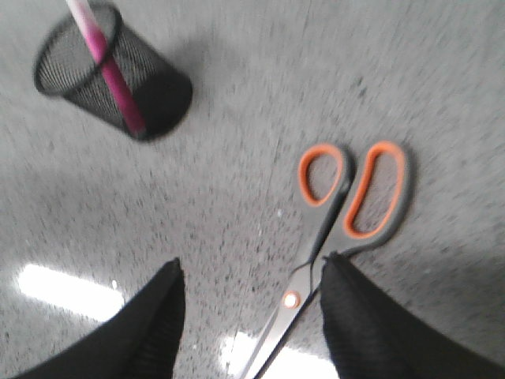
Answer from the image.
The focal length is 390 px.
Wiping the photo from its left edge toward its right edge, which gets reached sooner, the pink pen at [100, 41] or the scissors at [328, 232]?
the pink pen
For someone opposite the camera, to bring the pink pen at [100, 41] closer to the scissors at [328, 232], should I say move it to your left or right?
left
Suppose the wrist-camera picture is spun 180 degrees. Of the pink pen at [100, 41] or the scissors at [328, 232], which ends up closer to the image's top?
the scissors
